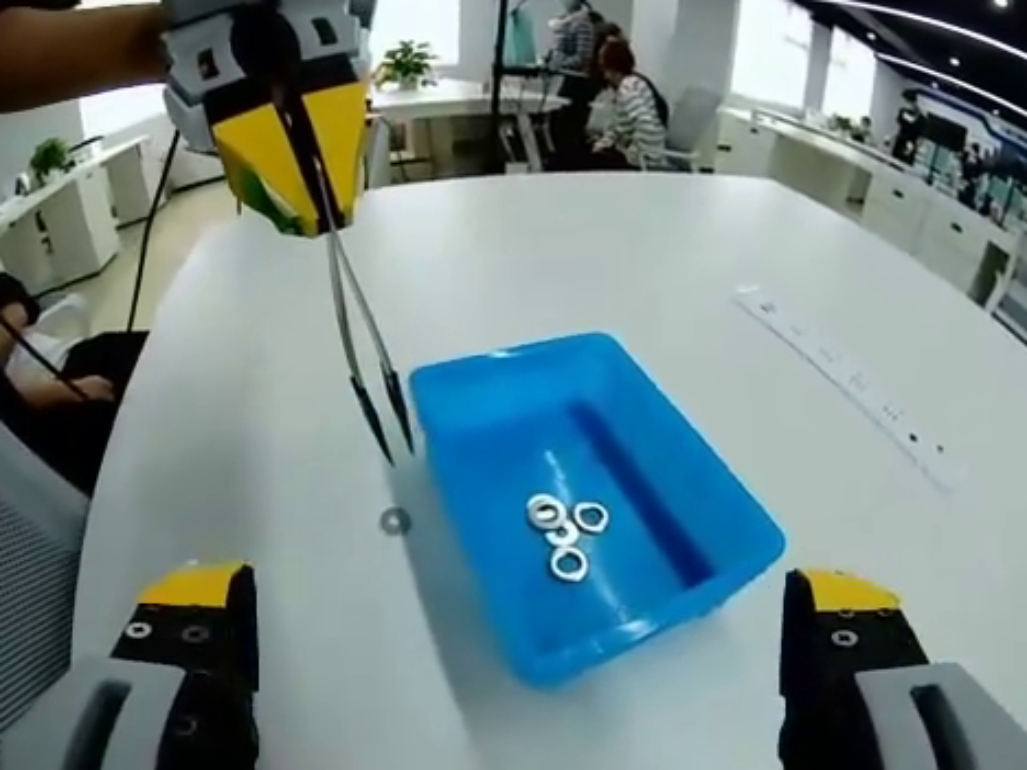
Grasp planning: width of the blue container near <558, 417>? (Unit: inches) 5.0 inches
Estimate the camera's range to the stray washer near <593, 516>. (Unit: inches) 9.1 inches
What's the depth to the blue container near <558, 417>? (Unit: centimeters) 28.7 centimeters
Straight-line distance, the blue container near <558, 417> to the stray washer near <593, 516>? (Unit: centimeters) 7.4 centimeters
